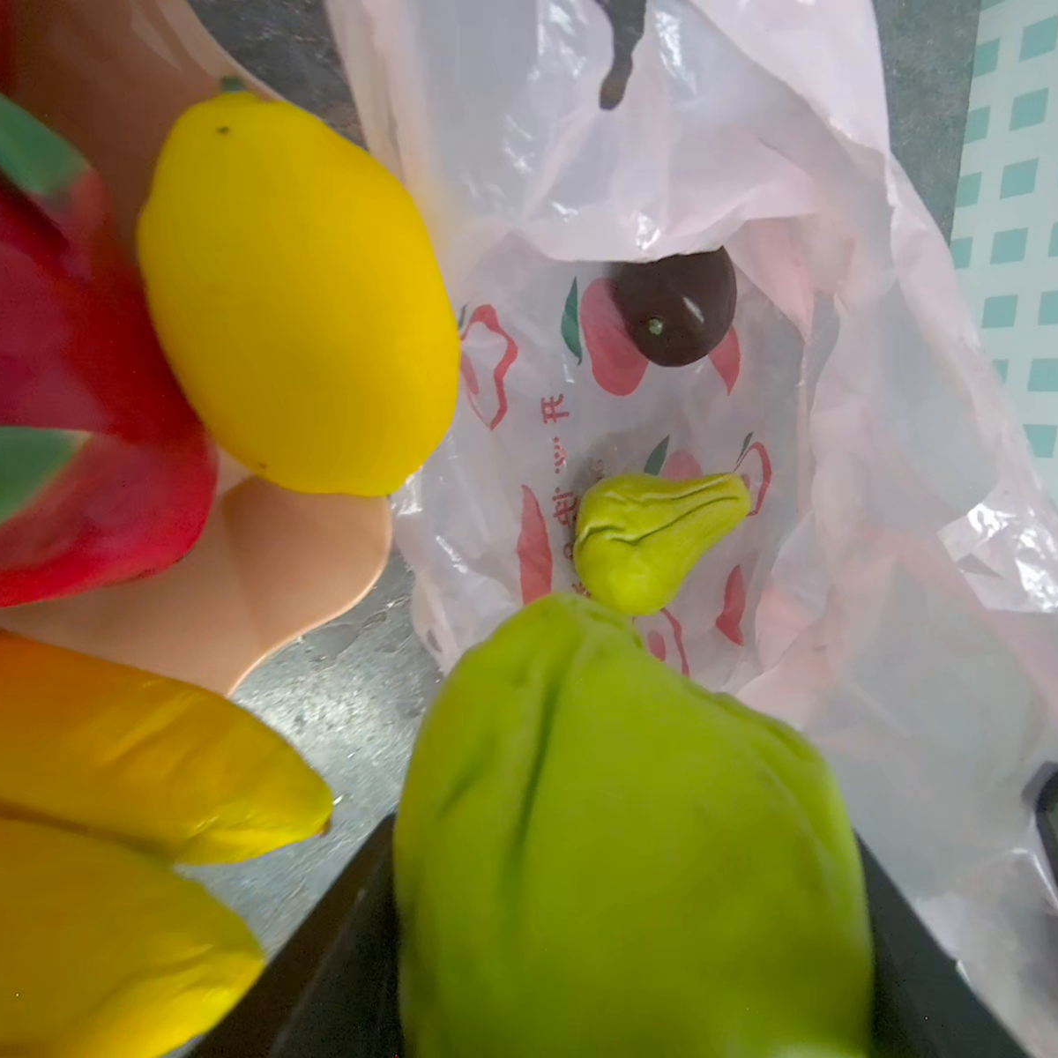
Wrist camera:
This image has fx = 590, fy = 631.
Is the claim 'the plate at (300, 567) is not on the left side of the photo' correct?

no

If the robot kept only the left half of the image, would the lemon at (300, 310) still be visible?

yes

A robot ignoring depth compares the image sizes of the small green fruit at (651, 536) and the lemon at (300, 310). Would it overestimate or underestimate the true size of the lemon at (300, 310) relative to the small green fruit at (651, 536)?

overestimate

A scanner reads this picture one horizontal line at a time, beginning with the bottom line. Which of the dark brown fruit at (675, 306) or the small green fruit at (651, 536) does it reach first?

the small green fruit

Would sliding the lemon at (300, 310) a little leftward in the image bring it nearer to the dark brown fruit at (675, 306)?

no

